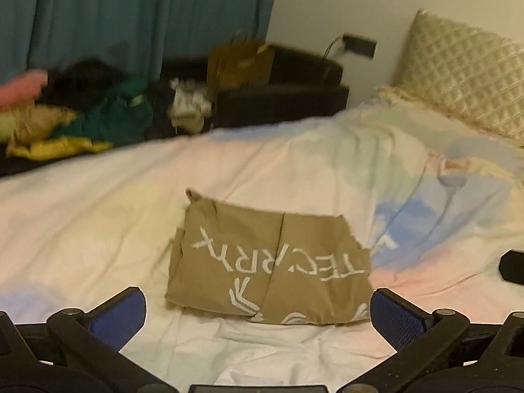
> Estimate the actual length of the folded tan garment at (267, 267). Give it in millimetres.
My estimate is 287 millimetres.
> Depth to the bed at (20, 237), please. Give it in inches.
The depth is 17.5 inches.
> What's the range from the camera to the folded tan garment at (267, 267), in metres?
0.472 metres, roughly.
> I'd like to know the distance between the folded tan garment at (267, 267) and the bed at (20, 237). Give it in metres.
Roughly 0.377 metres.
